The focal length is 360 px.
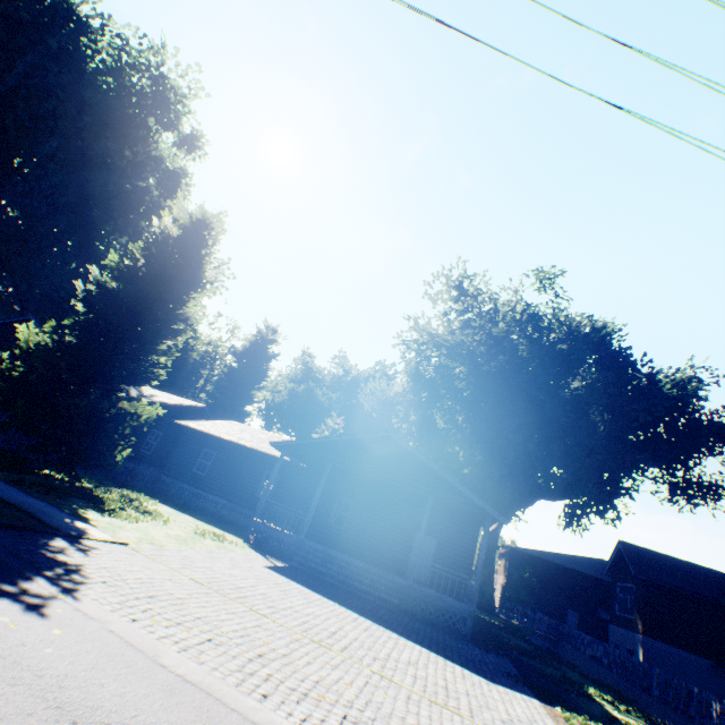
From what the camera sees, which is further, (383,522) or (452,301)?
(452,301)

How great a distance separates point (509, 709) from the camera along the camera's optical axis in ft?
24.4

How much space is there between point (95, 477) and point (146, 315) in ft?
33.9

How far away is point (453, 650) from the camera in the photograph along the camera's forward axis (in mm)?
10883

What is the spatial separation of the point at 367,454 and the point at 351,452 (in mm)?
797

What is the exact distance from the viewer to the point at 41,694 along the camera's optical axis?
3.06 meters

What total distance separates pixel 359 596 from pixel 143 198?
45978 millimetres

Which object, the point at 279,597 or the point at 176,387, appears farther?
the point at 176,387

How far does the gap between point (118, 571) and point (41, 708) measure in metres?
4.09

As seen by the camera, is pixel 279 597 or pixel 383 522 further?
pixel 383 522

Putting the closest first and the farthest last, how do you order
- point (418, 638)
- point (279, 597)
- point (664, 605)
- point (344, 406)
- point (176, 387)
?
1. point (279, 597)
2. point (418, 638)
3. point (664, 605)
4. point (176, 387)
5. point (344, 406)

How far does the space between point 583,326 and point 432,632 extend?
26574mm

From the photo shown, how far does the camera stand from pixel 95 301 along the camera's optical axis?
15.4m

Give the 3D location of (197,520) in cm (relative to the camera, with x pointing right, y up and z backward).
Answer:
(-810, -777, -1781)

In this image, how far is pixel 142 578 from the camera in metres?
6.59

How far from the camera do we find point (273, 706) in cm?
418

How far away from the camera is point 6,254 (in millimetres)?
33562

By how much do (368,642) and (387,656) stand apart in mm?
613

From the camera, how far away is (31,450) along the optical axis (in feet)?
42.8

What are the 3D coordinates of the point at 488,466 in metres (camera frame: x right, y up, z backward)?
(10.51, -8.62, -30.16)

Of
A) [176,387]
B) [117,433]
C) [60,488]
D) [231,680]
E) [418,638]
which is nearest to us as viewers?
[231,680]

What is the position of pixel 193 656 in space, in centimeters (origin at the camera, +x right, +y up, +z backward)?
(-215, -373, -459)

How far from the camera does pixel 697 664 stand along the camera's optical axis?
22031 millimetres
